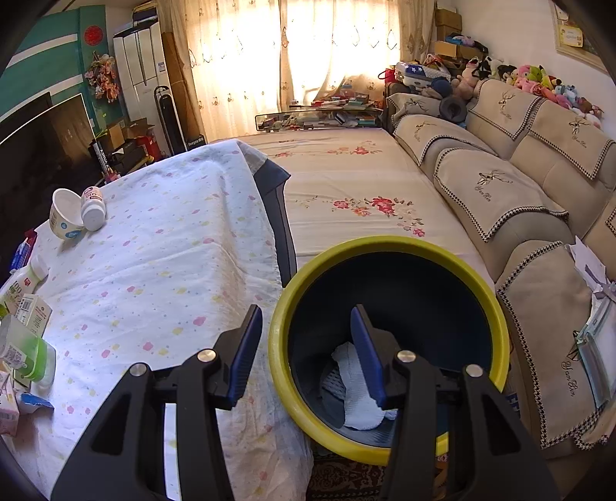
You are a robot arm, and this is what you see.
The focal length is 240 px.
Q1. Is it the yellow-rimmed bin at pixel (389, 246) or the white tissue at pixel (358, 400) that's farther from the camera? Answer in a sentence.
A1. When the yellow-rimmed bin at pixel (389, 246) and the white tissue at pixel (358, 400) are compared by camera distance, the farther is the white tissue.

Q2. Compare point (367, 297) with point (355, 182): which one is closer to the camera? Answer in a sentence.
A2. Comparing point (367, 297) and point (355, 182), the smaller distance from the camera belongs to point (367, 297).

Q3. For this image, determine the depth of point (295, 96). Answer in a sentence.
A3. Seen from the camera, point (295, 96) lies at a depth of 221.6 centimeters.

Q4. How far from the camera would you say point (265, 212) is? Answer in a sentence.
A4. By my estimate, point (265, 212) is 32.7 centimeters from the camera.

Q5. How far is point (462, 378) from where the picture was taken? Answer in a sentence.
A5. Point (462, 378) is at a depth of 6.1 centimeters.

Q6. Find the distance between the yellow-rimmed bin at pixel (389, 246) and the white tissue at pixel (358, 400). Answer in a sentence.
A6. In the real scene, the yellow-rimmed bin at pixel (389, 246) and the white tissue at pixel (358, 400) are separated by 24.4 centimeters, point to point.

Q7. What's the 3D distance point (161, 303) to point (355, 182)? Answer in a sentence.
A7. Going straight from point (161, 303) to point (355, 182) covers 124.2 centimeters.

